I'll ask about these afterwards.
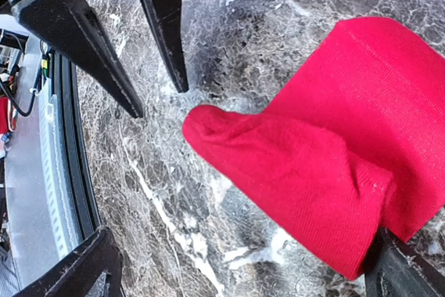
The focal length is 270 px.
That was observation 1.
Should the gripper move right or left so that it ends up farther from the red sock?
Left.
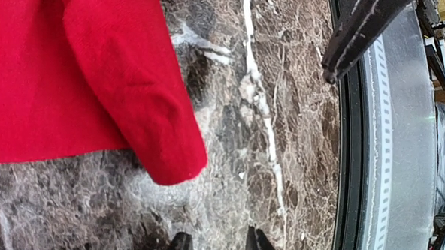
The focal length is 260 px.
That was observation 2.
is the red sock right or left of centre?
Left.
